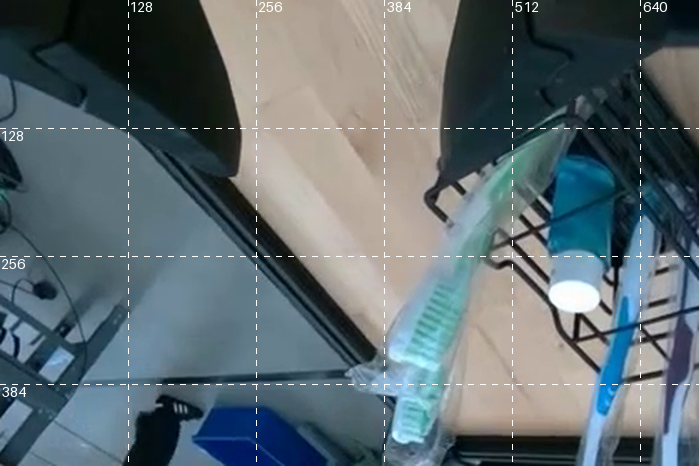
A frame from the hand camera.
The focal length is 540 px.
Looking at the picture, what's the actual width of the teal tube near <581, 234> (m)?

0.03 m.

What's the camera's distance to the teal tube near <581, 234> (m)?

0.25 m.

